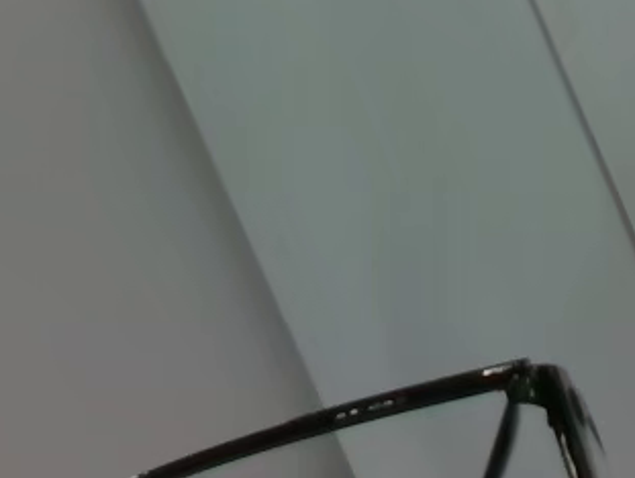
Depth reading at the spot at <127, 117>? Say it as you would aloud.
eighty-nine centimetres
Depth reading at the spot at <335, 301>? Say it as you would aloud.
eighty-six centimetres
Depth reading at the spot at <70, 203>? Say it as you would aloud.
eighty-seven centimetres
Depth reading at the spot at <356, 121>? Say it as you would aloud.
seventy-two centimetres
